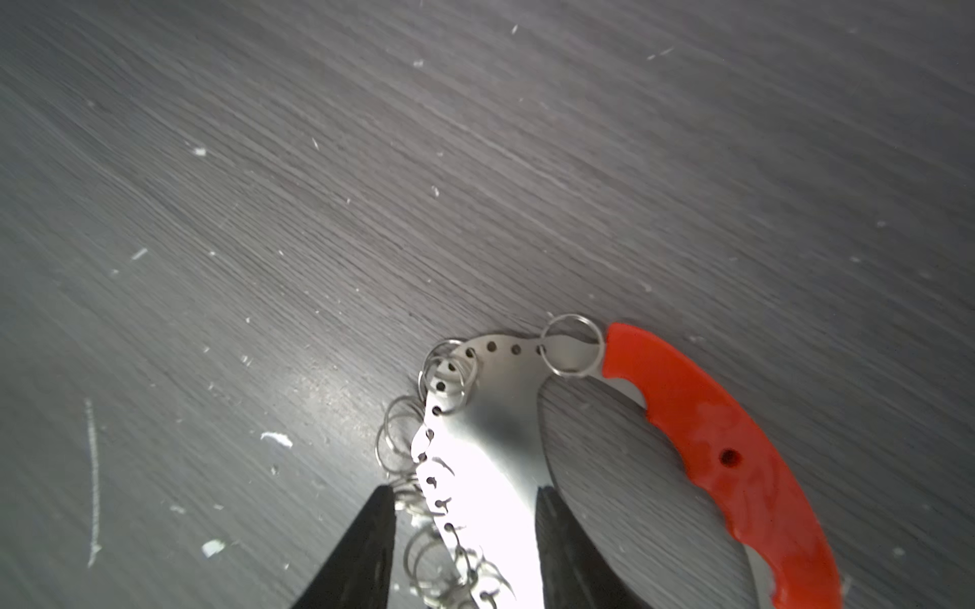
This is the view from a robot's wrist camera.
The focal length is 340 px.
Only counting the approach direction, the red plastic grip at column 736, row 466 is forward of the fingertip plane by 0.02 metres.
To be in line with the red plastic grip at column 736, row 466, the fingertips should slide 0.09 metres to the right.
